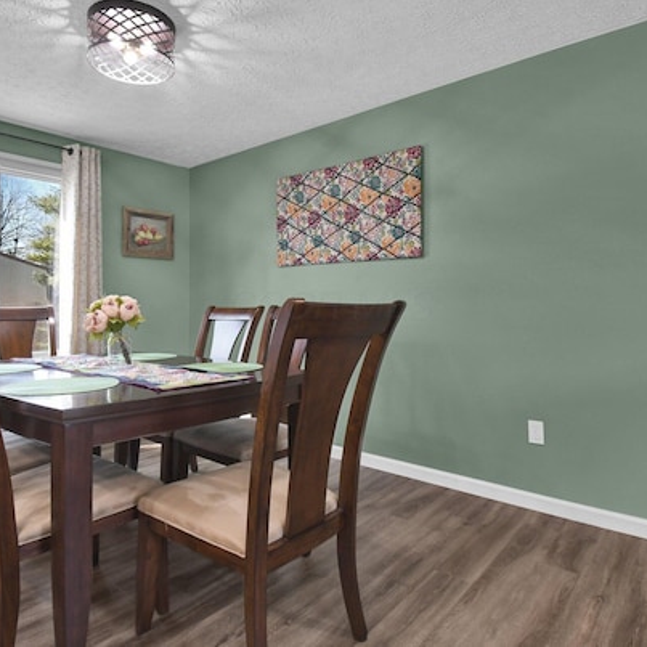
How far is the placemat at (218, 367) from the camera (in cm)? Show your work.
Edges: (182, 367), (263, 367)
Physical span ≈ 33.0 cm
Span in the image = 263 − 182 = 81 px
Focal length ≈ 480 px
Depth = focal length × physical span ÷ span in the image = 480 × 33.0 ÷ 81 = 195.6 cm
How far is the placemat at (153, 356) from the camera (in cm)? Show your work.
Edges: (131, 357), (176, 357)
Physical span ≈ 22.1 cm
Span in the image = 176 − 131 = 45 px
Depth = focal length × physical span ÷ span in the image = 480 × 22.1 ÷ 45 = 235.7 cm
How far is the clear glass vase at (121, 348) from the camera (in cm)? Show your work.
Edges: (119, 331), (119, 364)
Physical span ≈ 13.9 cm
Span in the image = 364 − 331 = 33 px
Depth = focal length × physical span ÷ span in the image = 480 × 13.9 ÷ 33 = 202.2 cm
